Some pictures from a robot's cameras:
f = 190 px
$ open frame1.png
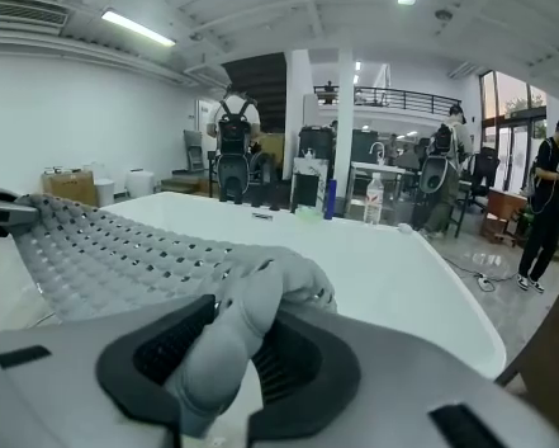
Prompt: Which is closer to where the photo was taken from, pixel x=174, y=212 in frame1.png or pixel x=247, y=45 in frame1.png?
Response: Pixel x=174, y=212 in frame1.png.

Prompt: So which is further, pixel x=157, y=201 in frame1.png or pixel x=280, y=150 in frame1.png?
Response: Pixel x=280, y=150 in frame1.png is the farther one.

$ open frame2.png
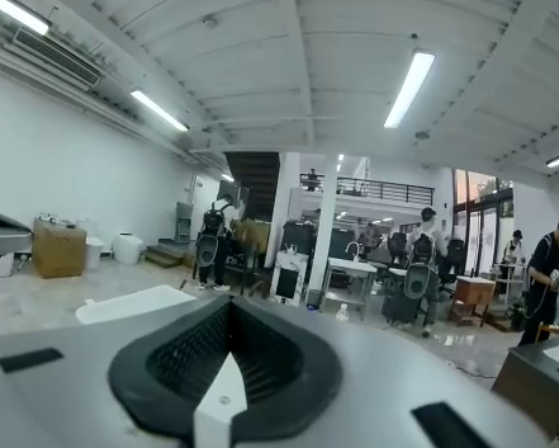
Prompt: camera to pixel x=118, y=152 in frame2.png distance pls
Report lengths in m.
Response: Estimated at 2.58 m.

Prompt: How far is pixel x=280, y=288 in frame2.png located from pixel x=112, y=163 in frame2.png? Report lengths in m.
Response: It comes to 3.66 m.

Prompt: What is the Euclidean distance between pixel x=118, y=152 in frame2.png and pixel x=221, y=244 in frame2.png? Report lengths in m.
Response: Around 2.66 m, point to point.

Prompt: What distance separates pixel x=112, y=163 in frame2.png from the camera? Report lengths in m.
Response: Approximately 2.52 m.

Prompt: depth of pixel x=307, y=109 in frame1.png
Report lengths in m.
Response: It's 3.72 m away.

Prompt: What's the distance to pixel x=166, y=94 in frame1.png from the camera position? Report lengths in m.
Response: It's roughly 3.15 m from the lens.

